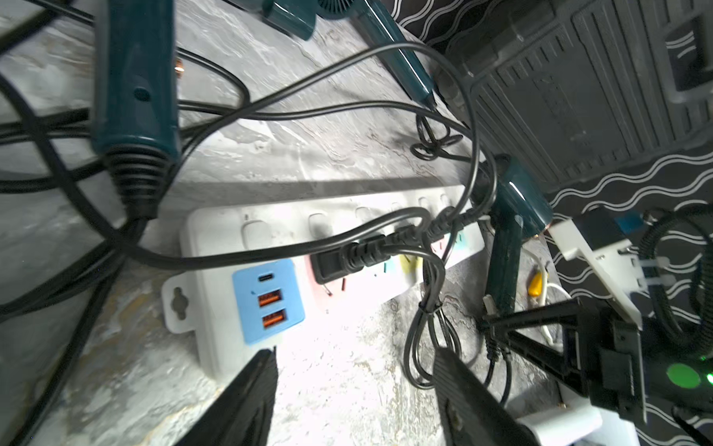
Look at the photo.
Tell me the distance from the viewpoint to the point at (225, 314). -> Estimated at 12.6 centimetres.
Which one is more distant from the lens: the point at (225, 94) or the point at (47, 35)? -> I'd go with the point at (225, 94).
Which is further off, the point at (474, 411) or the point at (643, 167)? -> It would be the point at (643, 167).
